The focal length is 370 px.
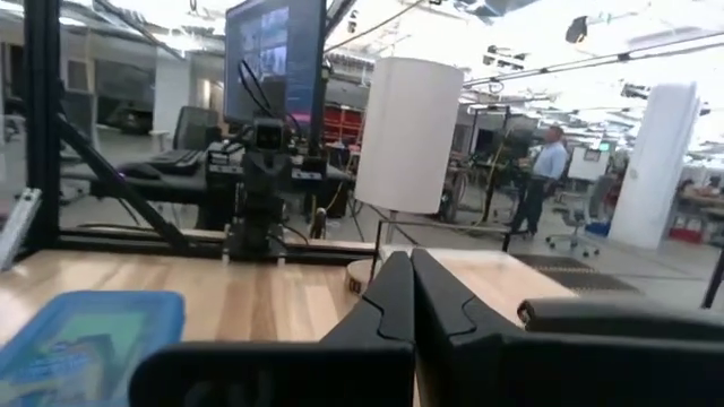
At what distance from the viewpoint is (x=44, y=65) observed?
1.903 ft

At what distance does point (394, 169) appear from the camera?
60.5cm

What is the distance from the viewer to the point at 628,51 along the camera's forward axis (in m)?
4.686

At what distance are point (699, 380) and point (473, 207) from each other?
5.226m

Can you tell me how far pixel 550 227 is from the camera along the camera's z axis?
494.3 cm

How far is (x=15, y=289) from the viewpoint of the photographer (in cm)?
50.6

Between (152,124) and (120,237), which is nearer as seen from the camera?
(120,237)

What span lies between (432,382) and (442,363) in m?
0.010

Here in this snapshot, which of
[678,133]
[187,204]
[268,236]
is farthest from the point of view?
[678,133]

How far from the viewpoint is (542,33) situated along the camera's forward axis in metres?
4.804

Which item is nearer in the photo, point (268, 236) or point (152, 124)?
point (268, 236)

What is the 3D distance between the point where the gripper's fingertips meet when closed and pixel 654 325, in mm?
231

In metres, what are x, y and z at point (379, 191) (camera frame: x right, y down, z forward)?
(0.021, -0.025, 0.615)

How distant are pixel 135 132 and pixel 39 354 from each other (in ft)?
16.031

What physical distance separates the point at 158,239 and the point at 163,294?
0.337 metres

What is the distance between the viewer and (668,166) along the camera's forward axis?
4556 mm

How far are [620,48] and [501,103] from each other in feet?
5.306

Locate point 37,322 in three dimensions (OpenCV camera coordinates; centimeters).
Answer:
(-32.4, 11.4, 35.5)

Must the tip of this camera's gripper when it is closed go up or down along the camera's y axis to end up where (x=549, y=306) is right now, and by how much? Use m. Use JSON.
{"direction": "down", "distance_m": 0.052}

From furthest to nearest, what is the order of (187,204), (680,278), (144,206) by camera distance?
(680,278), (187,204), (144,206)

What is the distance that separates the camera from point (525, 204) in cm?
458.3

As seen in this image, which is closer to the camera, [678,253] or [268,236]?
[268,236]

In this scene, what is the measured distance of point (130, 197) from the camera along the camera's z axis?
2.173ft

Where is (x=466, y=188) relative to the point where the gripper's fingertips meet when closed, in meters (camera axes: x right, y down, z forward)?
(1.383, -0.276, 5.013)

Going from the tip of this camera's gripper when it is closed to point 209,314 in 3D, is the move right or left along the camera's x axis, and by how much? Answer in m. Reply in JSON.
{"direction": "left", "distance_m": 0.238}

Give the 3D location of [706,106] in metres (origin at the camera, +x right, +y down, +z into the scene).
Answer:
(4.231, -1.247, 4.510)

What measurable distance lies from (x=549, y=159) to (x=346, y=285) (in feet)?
14.997
